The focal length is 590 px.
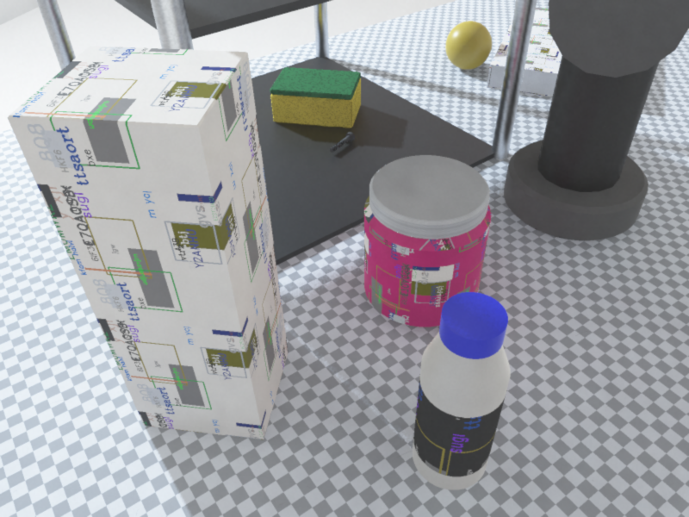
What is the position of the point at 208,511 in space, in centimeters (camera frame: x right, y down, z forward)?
(-7.5, 14.0, 32.8)

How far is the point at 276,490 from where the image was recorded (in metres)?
0.34

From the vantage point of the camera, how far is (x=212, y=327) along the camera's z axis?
0.967 ft

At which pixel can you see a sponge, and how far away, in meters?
(316, 96), 0.612 meters

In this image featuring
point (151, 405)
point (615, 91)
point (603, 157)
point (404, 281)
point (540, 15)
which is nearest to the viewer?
point (151, 405)

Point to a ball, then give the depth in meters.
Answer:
(468, 45), 0.705 meters

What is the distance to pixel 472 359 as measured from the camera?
0.27m

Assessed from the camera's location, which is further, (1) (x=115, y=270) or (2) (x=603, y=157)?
(2) (x=603, y=157)

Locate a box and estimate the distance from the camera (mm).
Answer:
[166,227], 254 mm

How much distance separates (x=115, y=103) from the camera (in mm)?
233

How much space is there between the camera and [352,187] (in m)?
0.55

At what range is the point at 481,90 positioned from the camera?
70.3 cm

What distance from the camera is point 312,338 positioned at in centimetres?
42.1

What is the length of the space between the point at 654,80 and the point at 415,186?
1.602ft

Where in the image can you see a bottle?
(461, 391)

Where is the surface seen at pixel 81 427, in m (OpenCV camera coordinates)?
(-0.165, 0.106, 0.370)

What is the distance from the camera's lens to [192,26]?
336 mm

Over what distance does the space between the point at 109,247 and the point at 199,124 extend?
3.30 inches

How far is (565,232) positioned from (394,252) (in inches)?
7.23

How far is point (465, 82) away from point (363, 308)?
398mm

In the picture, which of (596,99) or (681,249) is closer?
(596,99)
